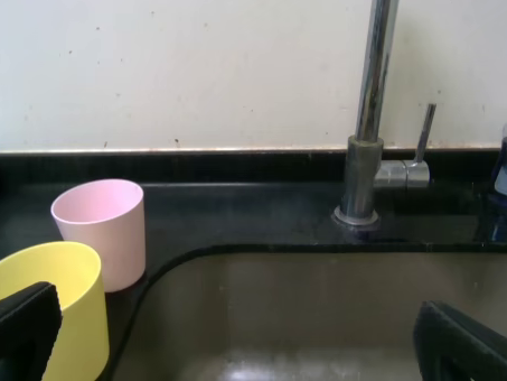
Would you need to slide right to line up with the faucet?
A) Yes
B) No
A

Would you need to slide right to line up with the pink cup at x=97, y=211?
A) Yes
B) No
B

Would you need to slide right to line up with the yellow cup at x=63, y=263?
A) No
B) Yes
A

Would the gripper still be short of the yellow cup at x=63, y=263 after advancing 5 centimeters in the direction it points?
A) Yes
B) No
A

In the direction the gripper is pointing, how far off is the pink cup at x=97, y=211?
A) 43.8 centimeters
B) 10.6 centimeters
C) 21.5 centimeters
C

Along the approach axis only, how far from the fingertips to the faucet?
A) 30.0 centimeters
B) 16.6 centimeters
C) 9.1 centimeters
D) 5.0 centimeters
A

